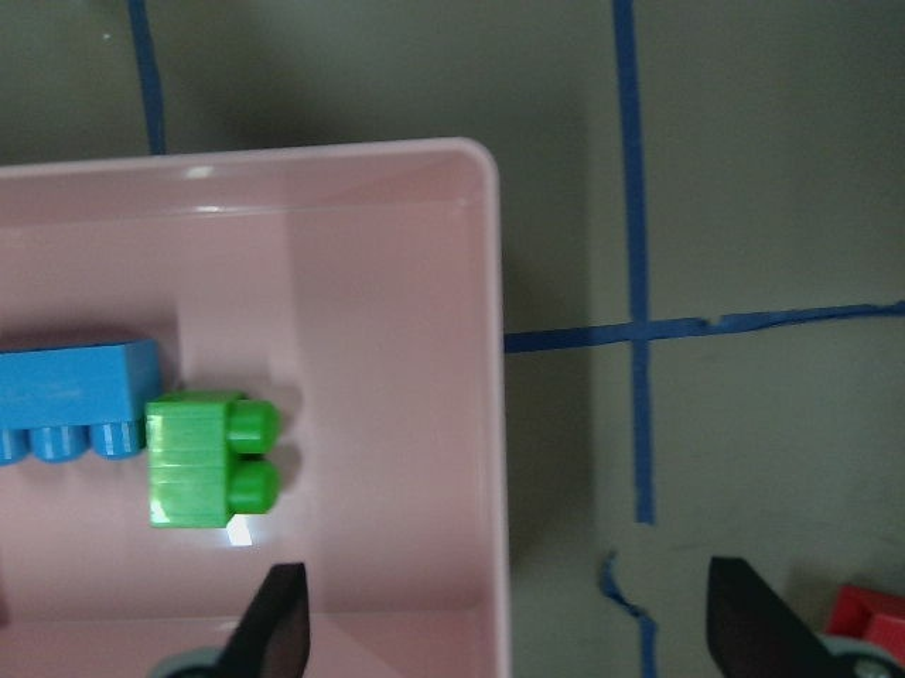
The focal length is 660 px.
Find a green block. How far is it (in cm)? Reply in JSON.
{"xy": [208, 437], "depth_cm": 31.7}
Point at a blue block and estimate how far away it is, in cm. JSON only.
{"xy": [74, 399], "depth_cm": 31.5}
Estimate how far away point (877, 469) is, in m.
0.346
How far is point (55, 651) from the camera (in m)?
0.345
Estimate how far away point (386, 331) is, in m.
0.343
